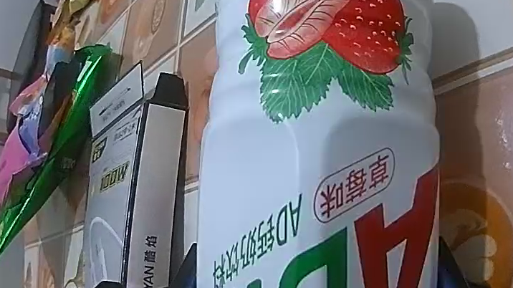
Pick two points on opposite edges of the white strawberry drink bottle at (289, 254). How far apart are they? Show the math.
Real span: about 5.6 cm
Opposite edges: (197, 253), (439, 257)
Span in pixels = sqrt((439 - 197)^2 + (257 - 253)^2) = 242 px
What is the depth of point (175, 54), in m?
0.27
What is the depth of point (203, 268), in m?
0.10
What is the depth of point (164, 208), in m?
0.22
